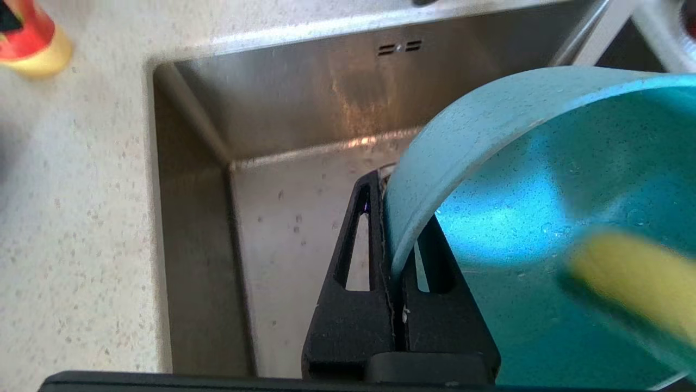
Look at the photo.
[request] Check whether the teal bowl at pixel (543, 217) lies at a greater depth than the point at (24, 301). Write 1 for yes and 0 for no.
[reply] 0
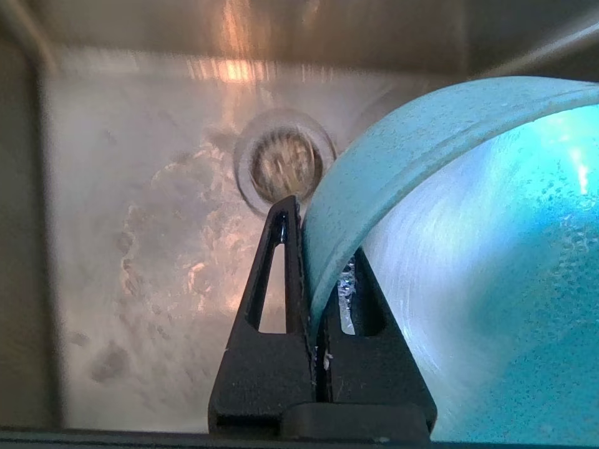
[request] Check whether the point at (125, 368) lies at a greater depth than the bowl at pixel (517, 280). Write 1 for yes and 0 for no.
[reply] 1
